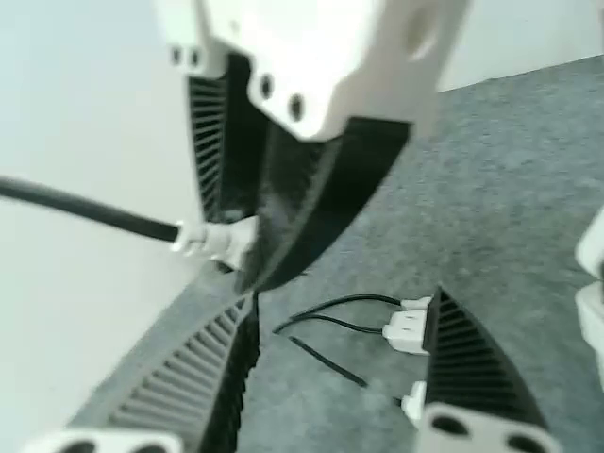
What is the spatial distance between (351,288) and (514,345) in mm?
161

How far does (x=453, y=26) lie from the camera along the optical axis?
0.265 feet

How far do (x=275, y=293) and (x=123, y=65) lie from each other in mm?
344

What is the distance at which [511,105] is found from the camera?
529mm

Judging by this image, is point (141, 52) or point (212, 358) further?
point (141, 52)

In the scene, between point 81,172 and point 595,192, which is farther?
point 81,172

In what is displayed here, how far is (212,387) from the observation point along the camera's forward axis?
87 millimetres

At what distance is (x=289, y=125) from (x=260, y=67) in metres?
0.013

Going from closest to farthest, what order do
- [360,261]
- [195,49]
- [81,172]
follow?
[195,49] < [360,261] < [81,172]

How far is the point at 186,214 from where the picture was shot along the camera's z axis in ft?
1.939

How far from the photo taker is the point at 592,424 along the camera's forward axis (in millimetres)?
239

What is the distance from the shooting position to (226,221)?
0.429ft

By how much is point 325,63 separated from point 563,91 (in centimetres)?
53.7

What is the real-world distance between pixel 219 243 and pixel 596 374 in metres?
0.260

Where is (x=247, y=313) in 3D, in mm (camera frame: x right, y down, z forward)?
(-14, 23, 112)

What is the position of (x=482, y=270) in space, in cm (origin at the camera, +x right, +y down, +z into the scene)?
(15.4, 3.7, 36.0)

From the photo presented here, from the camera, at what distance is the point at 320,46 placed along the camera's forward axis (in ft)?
0.240

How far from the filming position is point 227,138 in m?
0.121

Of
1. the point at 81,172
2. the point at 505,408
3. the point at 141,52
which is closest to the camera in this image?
the point at 505,408

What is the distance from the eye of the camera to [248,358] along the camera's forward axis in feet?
0.367

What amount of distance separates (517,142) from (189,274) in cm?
43.9

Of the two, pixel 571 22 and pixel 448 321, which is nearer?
pixel 448 321

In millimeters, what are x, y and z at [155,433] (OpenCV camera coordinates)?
(-25, 36, 74)
